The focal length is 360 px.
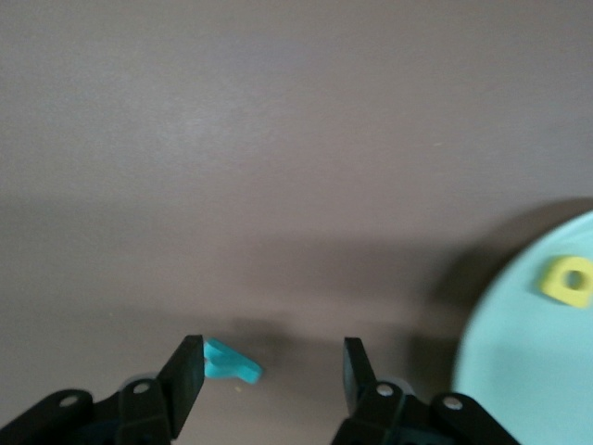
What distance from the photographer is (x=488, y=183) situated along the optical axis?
7.54 inches

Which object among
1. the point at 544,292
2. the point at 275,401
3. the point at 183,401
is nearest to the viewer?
the point at 183,401

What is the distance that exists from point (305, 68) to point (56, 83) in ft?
0.450

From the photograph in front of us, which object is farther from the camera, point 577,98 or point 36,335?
point 36,335

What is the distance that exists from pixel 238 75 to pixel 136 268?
0.122 meters

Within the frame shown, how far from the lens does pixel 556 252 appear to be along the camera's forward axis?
184mm

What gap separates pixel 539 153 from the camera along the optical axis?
0.621 ft

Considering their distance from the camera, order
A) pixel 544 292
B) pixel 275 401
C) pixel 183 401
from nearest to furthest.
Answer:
pixel 183 401 → pixel 544 292 → pixel 275 401

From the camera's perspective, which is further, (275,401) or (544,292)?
(275,401)

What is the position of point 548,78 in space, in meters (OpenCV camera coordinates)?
(0.130, -0.076, 0.186)

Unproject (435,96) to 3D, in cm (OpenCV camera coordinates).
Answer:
(7.3, -6.7, 18.9)

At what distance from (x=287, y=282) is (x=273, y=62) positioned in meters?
0.119

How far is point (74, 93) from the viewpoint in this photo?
0.196 m

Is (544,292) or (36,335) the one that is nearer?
(544,292)

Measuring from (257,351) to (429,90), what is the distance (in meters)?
0.173

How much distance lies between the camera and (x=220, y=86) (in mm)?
193

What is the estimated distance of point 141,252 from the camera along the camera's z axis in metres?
0.204

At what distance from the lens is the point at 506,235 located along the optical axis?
0.635ft

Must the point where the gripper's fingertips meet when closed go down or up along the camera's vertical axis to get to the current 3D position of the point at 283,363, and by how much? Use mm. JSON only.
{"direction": "down", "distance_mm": 21}

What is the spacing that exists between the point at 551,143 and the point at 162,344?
0.243 m

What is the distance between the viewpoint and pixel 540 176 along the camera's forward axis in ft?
0.624

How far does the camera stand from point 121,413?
0.335 ft

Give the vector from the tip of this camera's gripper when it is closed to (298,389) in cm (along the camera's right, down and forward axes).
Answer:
(1.1, 3.7, 4.4)

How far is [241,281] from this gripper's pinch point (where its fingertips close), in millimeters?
52

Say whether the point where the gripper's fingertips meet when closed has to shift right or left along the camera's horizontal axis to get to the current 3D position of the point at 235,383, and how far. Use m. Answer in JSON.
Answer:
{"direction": "left", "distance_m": 0.026}

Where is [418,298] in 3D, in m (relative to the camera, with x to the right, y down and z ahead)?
(0.066, 0.041, 0.199)

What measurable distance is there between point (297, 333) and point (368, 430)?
11.8cm
